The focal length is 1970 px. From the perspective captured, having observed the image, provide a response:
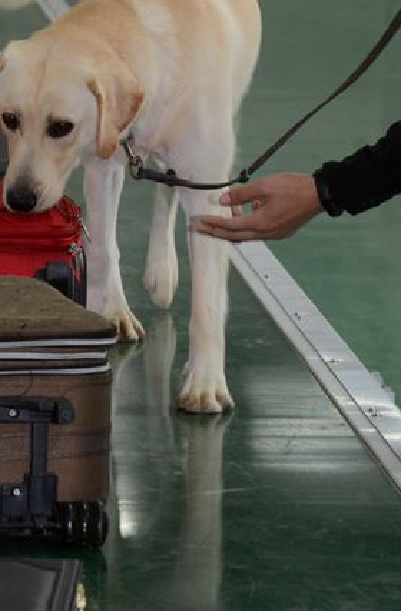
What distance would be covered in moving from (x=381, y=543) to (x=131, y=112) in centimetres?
94

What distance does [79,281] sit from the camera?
3770 mm

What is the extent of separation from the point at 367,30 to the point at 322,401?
6.54 metres

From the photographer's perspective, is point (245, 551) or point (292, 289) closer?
point (245, 551)

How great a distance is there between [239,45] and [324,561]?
1.42 m

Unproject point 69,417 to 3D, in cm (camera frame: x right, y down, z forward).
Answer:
(-21, 18, 315)

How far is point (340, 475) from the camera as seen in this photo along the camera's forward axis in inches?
142

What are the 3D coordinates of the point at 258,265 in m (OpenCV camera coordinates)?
(0.16, -0.11, 5.28)

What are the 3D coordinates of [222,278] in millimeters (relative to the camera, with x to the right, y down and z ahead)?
(46, -56, 4054)

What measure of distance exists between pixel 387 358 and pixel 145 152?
0.95 m

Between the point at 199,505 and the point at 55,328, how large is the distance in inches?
18.8

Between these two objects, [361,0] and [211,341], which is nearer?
[211,341]

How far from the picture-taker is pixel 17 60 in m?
3.59

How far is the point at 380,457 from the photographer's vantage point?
3.69 metres

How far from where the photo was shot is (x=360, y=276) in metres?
5.36

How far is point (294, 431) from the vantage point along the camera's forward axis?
3.87 metres

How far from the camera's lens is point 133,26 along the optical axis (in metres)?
3.78

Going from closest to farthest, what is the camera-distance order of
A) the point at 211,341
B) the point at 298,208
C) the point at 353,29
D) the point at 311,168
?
the point at 298,208 → the point at 211,341 → the point at 311,168 → the point at 353,29

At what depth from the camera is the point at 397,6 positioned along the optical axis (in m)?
11.3

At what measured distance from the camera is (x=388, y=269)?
5.45m

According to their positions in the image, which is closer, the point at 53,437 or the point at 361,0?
the point at 53,437

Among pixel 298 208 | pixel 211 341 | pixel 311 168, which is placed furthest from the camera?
pixel 311 168

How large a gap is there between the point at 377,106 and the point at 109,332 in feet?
16.1
